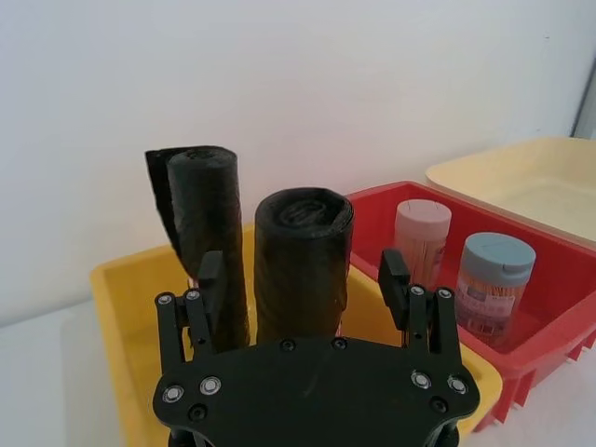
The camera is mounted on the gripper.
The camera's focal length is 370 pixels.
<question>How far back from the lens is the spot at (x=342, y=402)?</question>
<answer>10.0 cm</answer>
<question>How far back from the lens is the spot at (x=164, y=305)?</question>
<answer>14.7 cm</answer>
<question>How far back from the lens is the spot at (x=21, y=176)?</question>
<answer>28.4 cm</answer>
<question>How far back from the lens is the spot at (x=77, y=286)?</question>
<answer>34.3 cm</answer>
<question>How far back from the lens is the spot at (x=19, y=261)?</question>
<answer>31.0 cm</answer>
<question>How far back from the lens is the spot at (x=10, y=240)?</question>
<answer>30.0 cm</answer>
